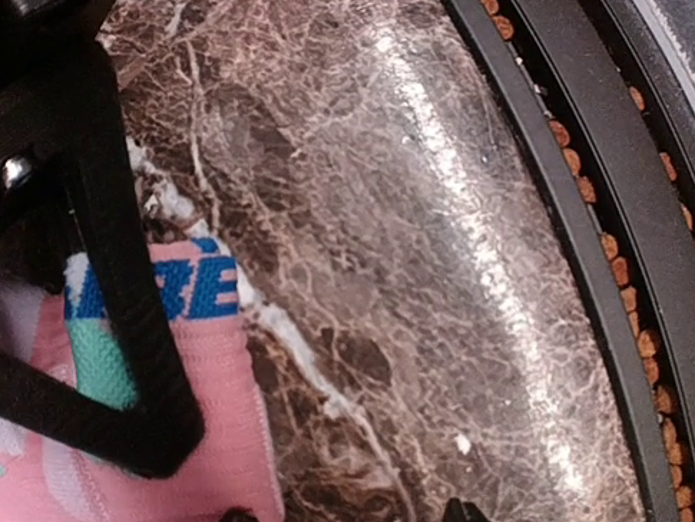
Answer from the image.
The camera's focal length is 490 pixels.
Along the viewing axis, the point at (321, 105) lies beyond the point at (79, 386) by 33 millimeters.
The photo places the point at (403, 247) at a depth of 115 millimeters.
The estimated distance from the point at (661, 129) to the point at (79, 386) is 158 millimeters.
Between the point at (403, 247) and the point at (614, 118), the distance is 69 millimeters.
